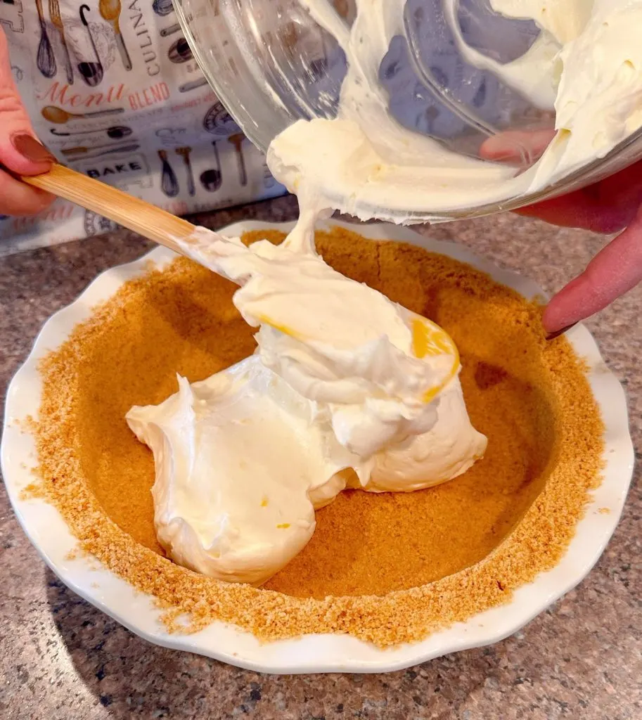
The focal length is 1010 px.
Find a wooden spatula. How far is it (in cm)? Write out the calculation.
Position in the image: (114, 206)
Edges: (23, 176), (188, 236)
Apparent size = √((188 - 23)² + (236 - 176)²) = 176 px
Actual size ≈ 7.8 cm
Distance = focal length · actual size / apparent size = 1010 · 7.8 / 176 = 44.8 cm
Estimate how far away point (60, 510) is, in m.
0.410
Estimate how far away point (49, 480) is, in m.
0.418
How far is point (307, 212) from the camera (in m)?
0.440
